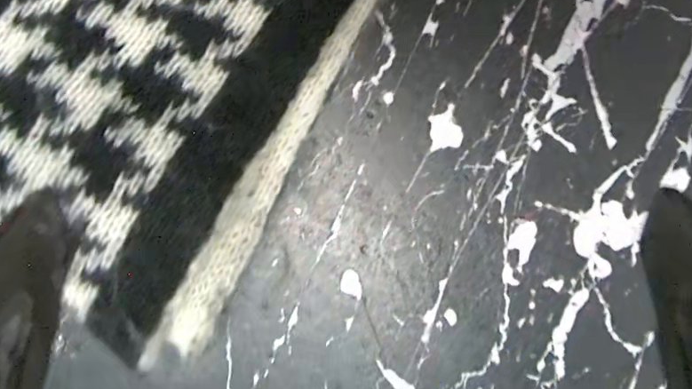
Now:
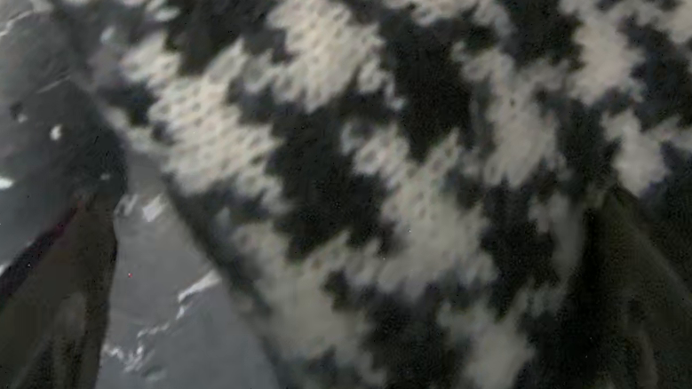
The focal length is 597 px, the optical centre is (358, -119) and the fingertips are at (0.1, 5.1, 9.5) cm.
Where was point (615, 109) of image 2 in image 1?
[164, 58]
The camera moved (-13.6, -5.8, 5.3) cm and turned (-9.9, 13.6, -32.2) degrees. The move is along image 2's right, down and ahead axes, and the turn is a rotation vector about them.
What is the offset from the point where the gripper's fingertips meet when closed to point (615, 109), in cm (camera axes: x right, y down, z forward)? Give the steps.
In image 1: (164, 58)
Lens distortion: small
With the camera's turn undone = (164, 58) rotated by (9.9, -13.6, 32.2) degrees = (-42, -214)
Disparity in x = -42 - 615 = -657 px
Pixels from centre = -42 - 358 = -400 px
Depth = (focal length * move right - pixels from centre * move ahead) / disparity = (597 * (-13.6) - (-400) * 5.3) / (-657) = (-8119.2 - (-2120)) / (-657) = -5999.2 / (-657) = 9.1 cm
Right of the camera ~ 3.9 cm
Down from the camera ~ 3.3 cm
From the fingertips = (right, down, depth) - fingertips = (3.9, 3.3, 9.1) - (0.1, 5.1, 9.5) = (3.8, -1.8, -0.4) cm
Between the fingers? no
